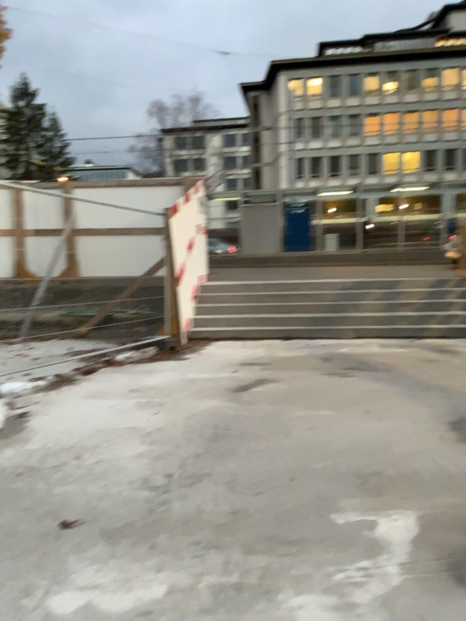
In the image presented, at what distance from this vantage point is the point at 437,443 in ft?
11.7

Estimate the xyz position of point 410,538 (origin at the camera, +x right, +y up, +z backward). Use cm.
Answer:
(86, -114, -250)

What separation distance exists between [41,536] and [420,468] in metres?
2.24

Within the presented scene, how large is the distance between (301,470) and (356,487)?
1.24 feet

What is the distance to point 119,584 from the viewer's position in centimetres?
224

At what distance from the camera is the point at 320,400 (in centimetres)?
455

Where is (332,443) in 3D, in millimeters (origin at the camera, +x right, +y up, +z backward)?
(709, -990, -3639)

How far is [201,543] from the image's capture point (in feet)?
8.28

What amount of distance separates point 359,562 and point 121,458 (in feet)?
5.84

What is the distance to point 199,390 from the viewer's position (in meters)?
4.97

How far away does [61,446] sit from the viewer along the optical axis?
3.75 m

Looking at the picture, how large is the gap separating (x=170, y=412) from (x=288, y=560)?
217 cm

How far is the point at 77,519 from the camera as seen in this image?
2775 millimetres

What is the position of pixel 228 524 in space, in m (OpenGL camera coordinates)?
(-0.02, -1.15, -2.69)

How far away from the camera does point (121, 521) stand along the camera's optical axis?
2742 mm

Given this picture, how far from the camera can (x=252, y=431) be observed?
3.91 m
